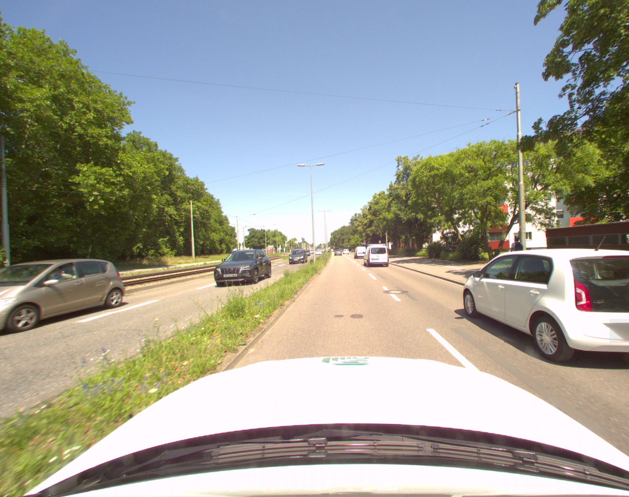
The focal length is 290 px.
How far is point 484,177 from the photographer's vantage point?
1854cm

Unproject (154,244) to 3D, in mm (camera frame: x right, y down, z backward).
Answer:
(-26427, -736, -51468)

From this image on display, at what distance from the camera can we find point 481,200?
17.2m

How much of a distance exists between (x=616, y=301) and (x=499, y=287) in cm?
189

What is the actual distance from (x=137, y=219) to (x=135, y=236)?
9.94 feet

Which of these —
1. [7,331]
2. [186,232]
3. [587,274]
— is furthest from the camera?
[186,232]

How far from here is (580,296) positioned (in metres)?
3.11

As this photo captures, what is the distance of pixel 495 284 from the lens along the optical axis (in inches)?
194

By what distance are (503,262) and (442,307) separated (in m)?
2.39

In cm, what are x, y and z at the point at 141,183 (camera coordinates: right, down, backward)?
(-1604, -604, -2906)

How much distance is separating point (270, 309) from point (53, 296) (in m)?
5.61

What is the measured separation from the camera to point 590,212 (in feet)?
77.6

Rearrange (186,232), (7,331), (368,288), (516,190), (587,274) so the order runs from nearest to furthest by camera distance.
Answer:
(587,274)
(7,331)
(368,288)
(516,190)
(186,232)

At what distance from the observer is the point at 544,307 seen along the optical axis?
3646 mm

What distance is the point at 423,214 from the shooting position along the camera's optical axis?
93.1 feet

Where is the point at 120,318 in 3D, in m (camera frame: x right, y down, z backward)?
(-4.67, 1.69, -7.62)

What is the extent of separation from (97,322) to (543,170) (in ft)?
77.2

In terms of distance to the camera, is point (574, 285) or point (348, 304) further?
point (348, 304)

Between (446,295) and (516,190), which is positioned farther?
(516,190)

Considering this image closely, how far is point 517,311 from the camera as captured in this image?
13.9 feet

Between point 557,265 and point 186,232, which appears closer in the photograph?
point 557,265

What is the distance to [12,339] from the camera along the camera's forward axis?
20.6ft

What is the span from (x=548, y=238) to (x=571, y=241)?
1.45m
